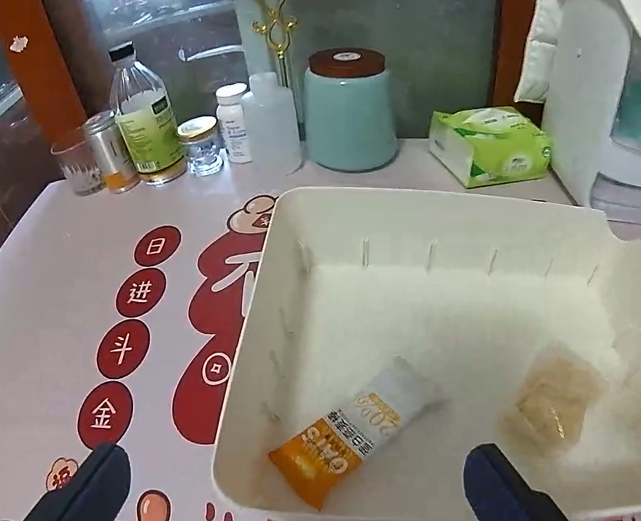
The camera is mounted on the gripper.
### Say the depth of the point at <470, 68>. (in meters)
0.500 metres

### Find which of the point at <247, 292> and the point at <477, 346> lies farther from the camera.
The point at <247, 292>

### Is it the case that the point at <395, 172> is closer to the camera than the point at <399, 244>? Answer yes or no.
No

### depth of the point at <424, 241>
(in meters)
0.339 metres

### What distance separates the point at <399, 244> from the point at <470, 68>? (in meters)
0.333 metres

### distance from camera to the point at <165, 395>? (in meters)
0.294 metres

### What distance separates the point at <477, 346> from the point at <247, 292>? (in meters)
0.202 metres

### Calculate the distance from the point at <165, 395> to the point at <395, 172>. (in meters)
0.354 metres

